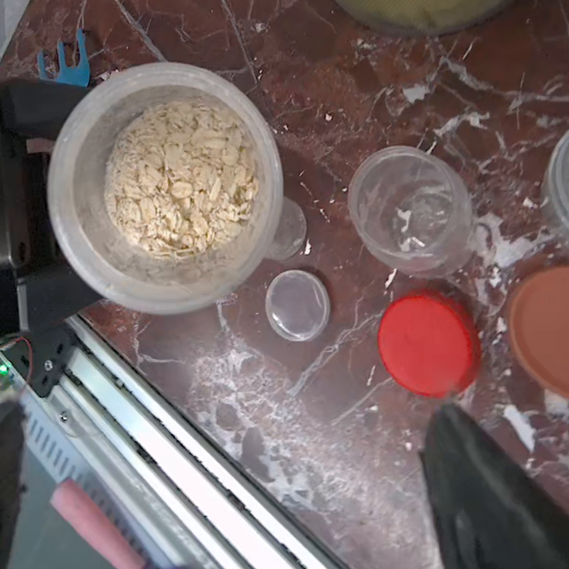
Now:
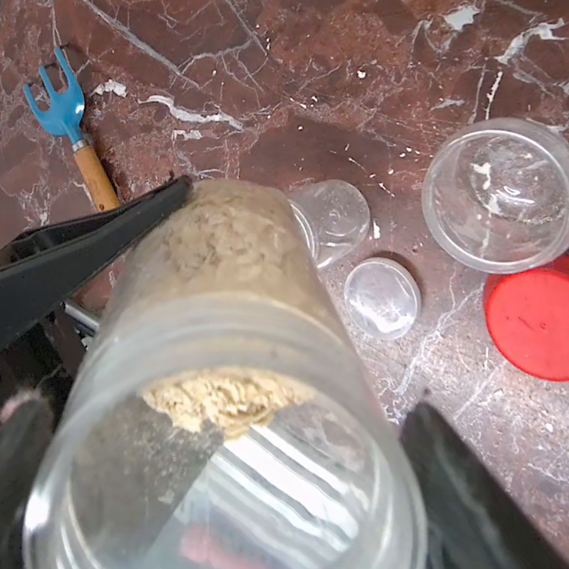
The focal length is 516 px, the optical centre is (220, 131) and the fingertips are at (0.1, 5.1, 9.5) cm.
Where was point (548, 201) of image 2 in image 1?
[441, 209]
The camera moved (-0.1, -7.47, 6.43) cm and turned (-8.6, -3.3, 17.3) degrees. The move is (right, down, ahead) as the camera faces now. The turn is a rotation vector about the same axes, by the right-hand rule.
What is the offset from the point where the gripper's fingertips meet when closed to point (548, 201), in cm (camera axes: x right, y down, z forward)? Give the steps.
Match in image 1: (441, 209)
Lens distortion: small
Corrected for the turn = (441, 209) rotated by (8.6, 3.3, -17.3) degrees = (478, 58)
Shift in y = 58 − 201 = -143 px
Pixels from centre = 58 − 131 = -73 px
Depth = (focal length × move down − pixels from centre × move ahead) / shift = (516 × (-7.47) − (-73) × 6.43) / (-143) = (-3854.52 − (-469.39)) / (-143) = -3385.13 / (-143) = 23.7 cm
Right of the camera ≈ 15.2 cm
Down from the camera ≈ 3.0 cm
From the fingertips = (right, down, depth) − fingertips = (15.2, 3.0, 23.7) − (0.1, 5.1, 9.5) = (15.1, -2.1, 14.2) cm
Between the fingers? no
